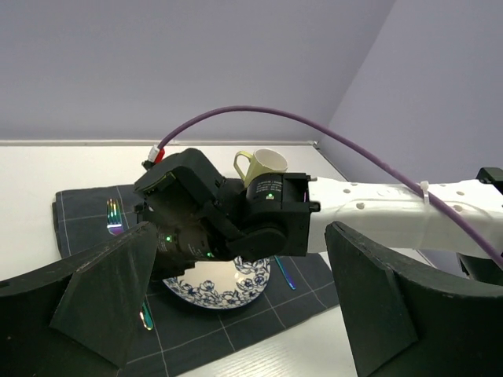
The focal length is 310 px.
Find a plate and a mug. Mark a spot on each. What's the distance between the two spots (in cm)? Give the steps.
Plate: pixel (231, 284), depth ≈ 52.8 cm
Mug: pixel (264, 160), depth ≈ 69.7 cm
Offset in the image plane ≈ 23.9 cm
Depth offset = 69.7 - 52.8 = 16.9 cm
Distance = √(offset in the image plane² + depth offset²) = √(23.9² + 16.9²) = 29.3 cm
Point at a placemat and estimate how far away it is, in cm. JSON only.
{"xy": [191, 335], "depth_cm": 44.6}
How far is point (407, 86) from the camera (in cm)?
84.3
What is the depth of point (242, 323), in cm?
48.7
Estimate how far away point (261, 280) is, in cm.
54.5
